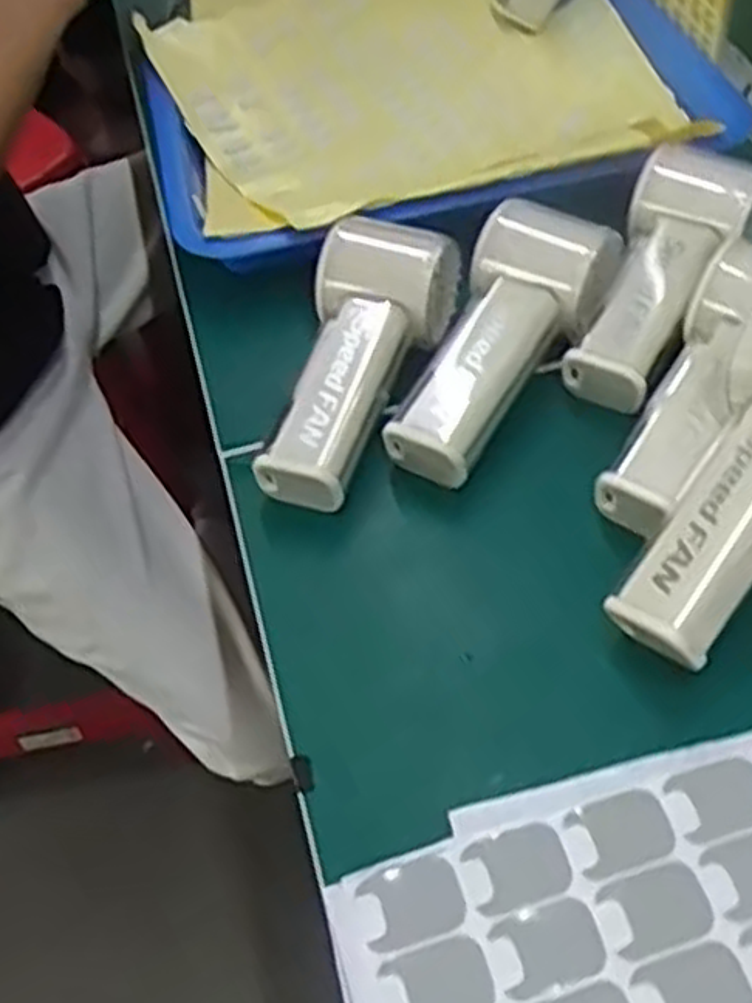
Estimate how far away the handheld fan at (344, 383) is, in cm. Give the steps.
Edges: (406, 225), (314, 511)
Physical size ≈ 14.0 cm
Size in the image = √((406 - 314)² + (511 - 225)²) = 300 px
Focal length ≈ 1030 px
Distance = focal length · physical size / size in the image = 1030 · 14.0 / 300 = 48.1 cm
